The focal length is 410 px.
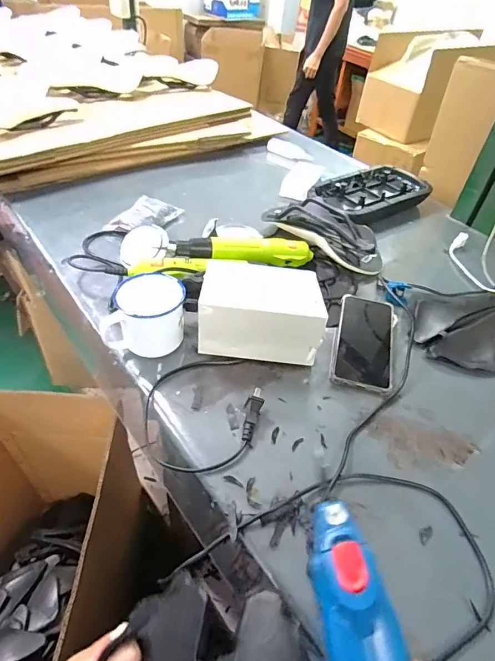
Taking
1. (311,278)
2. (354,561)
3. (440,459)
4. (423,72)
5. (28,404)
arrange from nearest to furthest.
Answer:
1. (354,561)
2. (440,459)
3. (311,278)
4. (28,404)
5. (423,72)

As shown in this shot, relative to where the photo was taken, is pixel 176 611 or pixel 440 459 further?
pixel 440 459

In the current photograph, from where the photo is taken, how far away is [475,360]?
1.895 ft

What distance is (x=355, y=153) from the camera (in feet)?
6.638

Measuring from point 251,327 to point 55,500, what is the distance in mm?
954

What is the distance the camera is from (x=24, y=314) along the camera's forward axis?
110.2 cm

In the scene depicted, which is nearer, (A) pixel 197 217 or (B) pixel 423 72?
(A) pixel 197 217

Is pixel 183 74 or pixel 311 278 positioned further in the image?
pixel 183 74

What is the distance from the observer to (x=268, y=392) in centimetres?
52.1

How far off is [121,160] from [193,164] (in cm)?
17.0

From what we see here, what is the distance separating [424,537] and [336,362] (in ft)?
0.743

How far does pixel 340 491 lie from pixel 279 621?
0.746ft

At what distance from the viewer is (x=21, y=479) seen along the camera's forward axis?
1.024 meters

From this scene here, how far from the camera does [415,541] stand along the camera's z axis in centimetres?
40.9

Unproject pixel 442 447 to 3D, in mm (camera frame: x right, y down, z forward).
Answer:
(235, 141, 492)

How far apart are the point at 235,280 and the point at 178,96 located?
32.98 inches

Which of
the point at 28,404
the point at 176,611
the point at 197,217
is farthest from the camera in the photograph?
the point at 28,404

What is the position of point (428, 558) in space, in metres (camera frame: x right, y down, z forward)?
(0.177, 0.222, 0.397)

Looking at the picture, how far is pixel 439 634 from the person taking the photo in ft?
1.161

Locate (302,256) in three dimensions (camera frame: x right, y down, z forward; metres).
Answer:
(0.094, -0.126, 0.690)

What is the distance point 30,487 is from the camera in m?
1.062

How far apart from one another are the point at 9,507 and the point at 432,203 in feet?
4.045

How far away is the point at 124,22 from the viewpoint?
5.305ft
